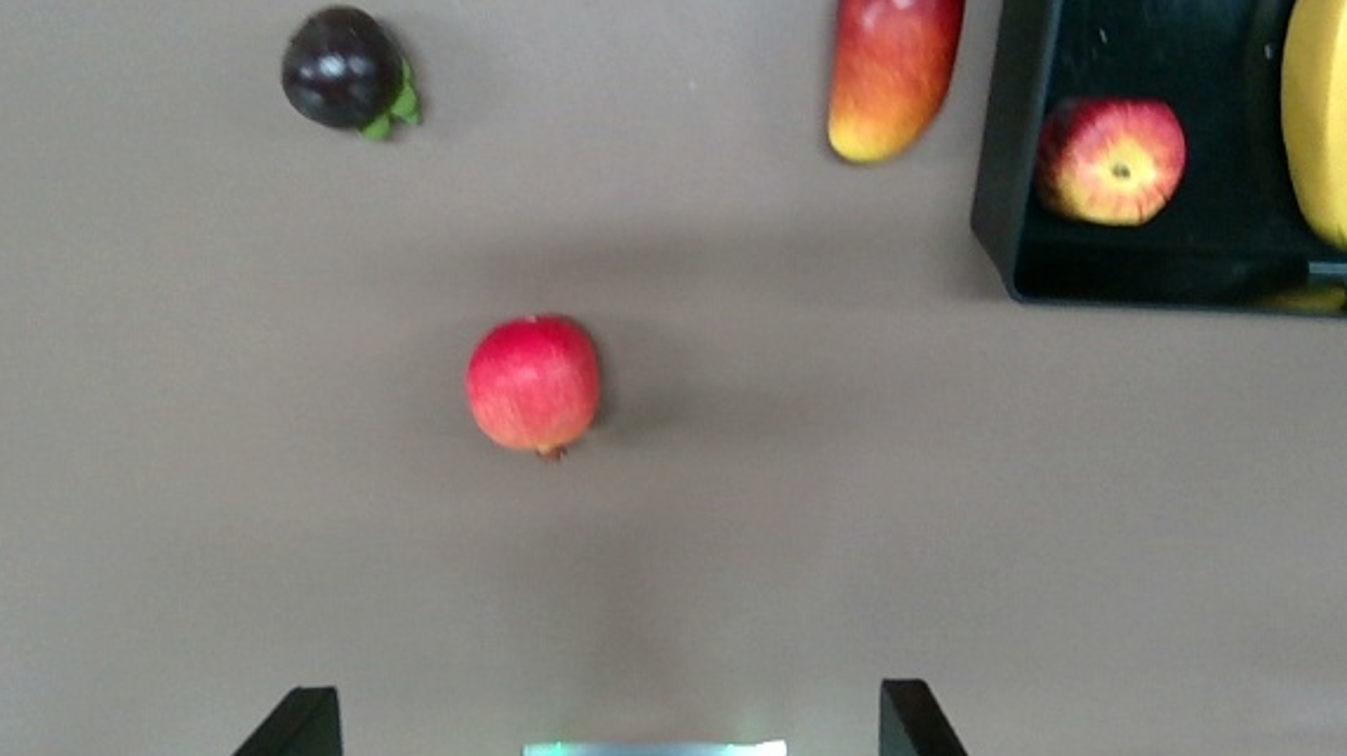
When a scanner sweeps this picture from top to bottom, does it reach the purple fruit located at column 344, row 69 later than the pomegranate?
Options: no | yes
no
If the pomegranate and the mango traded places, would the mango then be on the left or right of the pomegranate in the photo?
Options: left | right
left
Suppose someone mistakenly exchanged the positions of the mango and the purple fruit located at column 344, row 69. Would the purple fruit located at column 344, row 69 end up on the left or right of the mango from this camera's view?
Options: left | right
right
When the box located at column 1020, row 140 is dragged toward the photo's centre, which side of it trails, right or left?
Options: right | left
right
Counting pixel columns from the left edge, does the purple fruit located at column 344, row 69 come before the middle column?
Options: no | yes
yes
